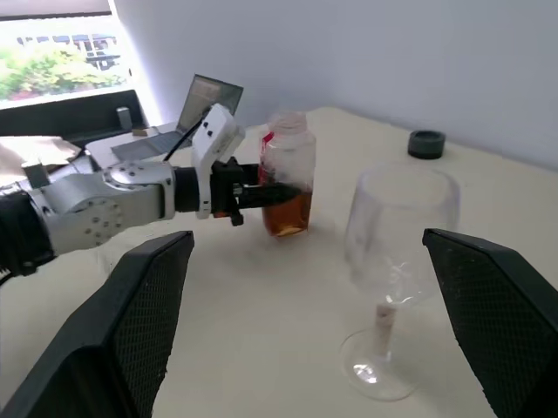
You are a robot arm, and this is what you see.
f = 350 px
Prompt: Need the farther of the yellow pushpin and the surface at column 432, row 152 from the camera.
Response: I don't see the yellow pushpin anywhere in the frame.

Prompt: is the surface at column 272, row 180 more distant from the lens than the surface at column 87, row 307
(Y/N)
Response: Y

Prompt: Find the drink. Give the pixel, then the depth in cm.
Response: column 286, row 214, 41.3 centimetres

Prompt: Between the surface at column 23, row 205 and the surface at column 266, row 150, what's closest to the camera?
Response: The surface at column 23, row 205 is closer to the camera.

